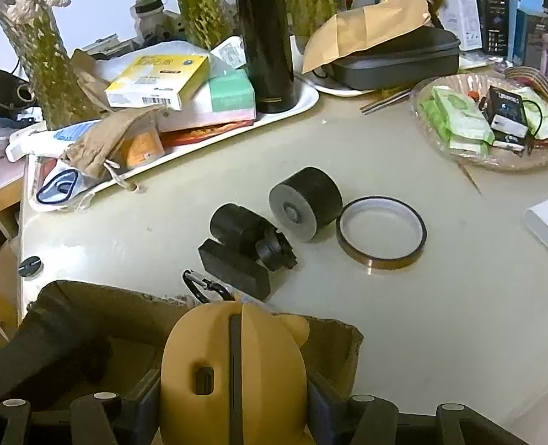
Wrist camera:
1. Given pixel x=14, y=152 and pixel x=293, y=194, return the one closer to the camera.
pixel x=293, y=194
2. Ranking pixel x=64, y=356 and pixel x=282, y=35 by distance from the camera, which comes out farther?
pixel x=282, y=35
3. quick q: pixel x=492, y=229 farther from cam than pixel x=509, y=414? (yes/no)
yes
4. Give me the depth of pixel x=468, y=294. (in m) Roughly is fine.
about 0.33 m
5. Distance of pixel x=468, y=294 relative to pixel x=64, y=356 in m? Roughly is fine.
about 0.32 m
